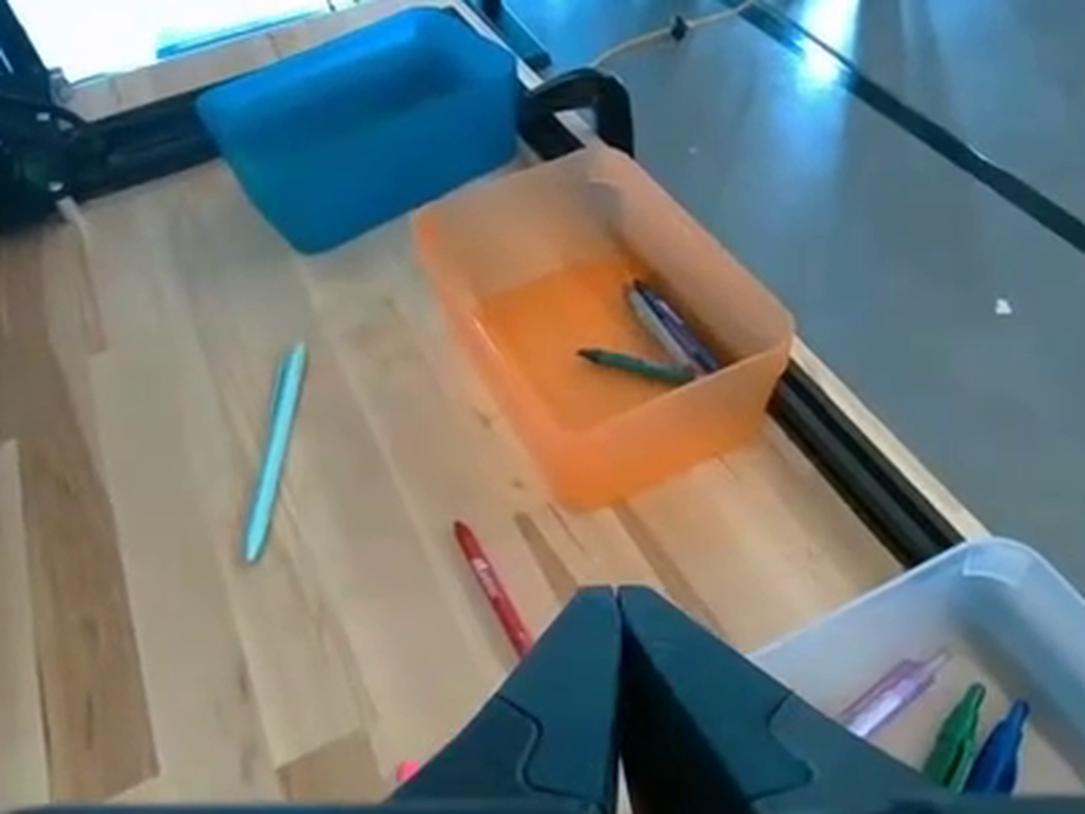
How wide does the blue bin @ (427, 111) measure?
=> approximately 189 mm
